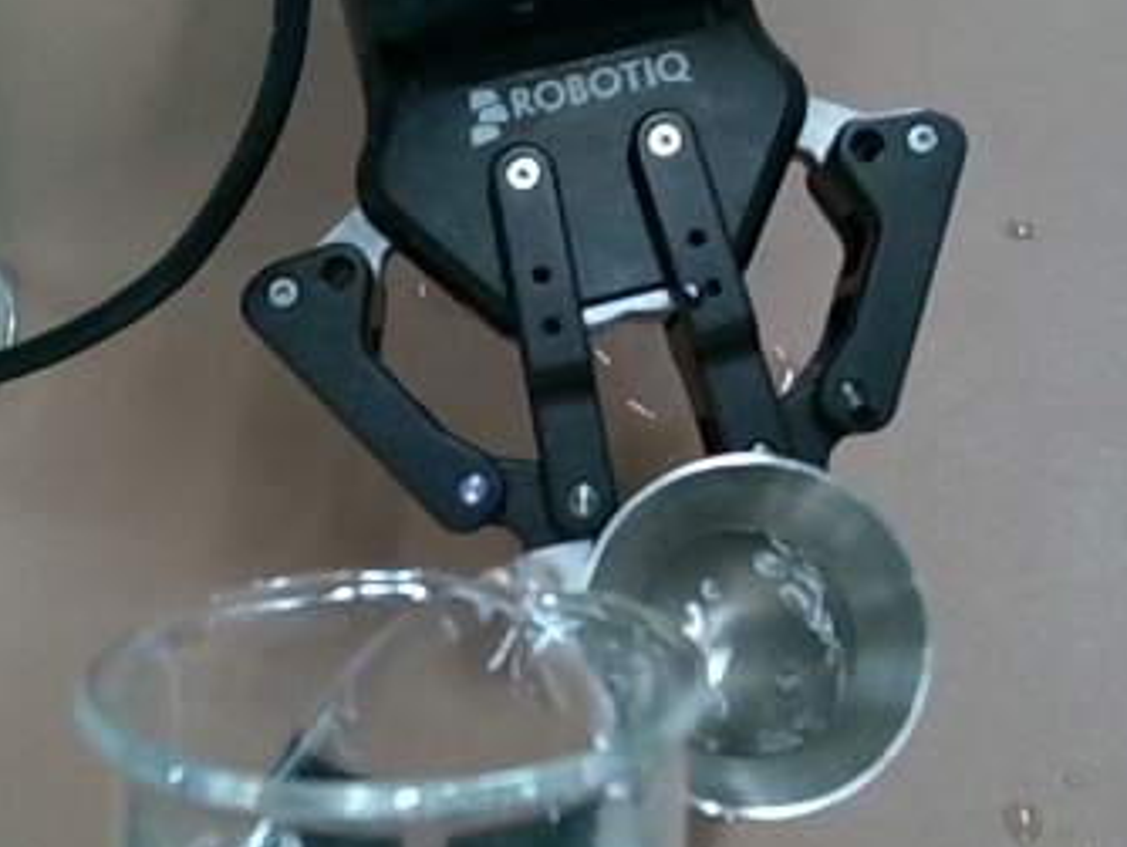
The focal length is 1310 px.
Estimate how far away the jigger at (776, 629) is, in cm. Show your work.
Actual size ~ 5.0 cm
Edges: (696, 463), (855, 791)
Apparent size = sqrt((855 - 696)**2 + (791 - 463)**2) = 365 px
Depth = focal length * actual size / apparent size = 1310 * 5.0 / 365 = 17.9 cm
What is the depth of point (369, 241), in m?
0.21
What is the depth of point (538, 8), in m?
0.20
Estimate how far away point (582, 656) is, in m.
0.15
